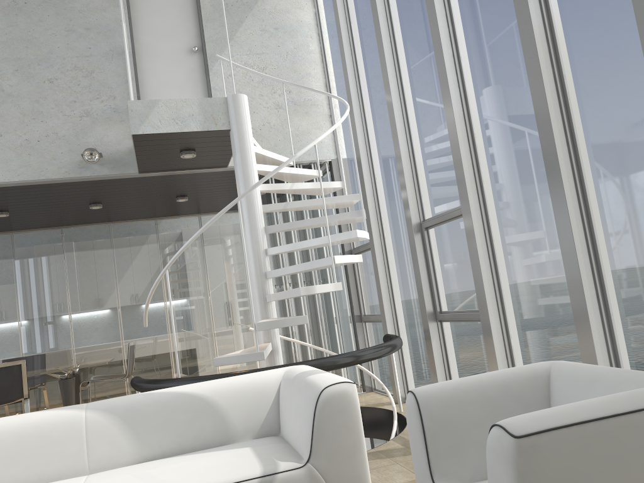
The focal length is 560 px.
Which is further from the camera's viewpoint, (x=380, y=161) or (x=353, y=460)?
(x=380, y=161)

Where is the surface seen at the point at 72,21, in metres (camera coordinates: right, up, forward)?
(-2.67, 2.35, 5.95)

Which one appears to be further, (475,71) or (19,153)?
(19,153)

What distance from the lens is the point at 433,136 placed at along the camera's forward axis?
4404 mm

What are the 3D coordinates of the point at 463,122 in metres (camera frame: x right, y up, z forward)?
(0.99, 0.82, 3.87)

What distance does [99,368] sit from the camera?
8066mm

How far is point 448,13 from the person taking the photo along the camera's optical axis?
13.0 ft

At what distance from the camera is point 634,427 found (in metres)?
1.45

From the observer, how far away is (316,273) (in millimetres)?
6325

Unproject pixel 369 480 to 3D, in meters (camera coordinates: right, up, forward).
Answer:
(0.22, -1.11, 2.58)

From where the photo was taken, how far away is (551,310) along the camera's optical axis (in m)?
3.28

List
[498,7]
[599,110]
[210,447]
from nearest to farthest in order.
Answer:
[599,110] < [210,447] < [498,7]

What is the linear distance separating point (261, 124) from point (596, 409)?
212 inches

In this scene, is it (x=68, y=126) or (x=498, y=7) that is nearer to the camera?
(x=498, y=7)

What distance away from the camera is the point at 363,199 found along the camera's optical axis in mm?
5667

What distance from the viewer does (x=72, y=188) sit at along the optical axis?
613 centimetres

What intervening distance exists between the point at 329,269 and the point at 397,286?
47.6 inches

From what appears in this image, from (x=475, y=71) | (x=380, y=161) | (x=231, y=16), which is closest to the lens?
(x=475, y=71)

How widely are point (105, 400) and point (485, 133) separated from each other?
113 inches

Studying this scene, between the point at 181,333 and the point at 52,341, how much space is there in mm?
1782

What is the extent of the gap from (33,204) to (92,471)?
463 cm

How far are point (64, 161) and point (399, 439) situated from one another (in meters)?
4.26

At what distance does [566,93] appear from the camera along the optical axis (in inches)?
117
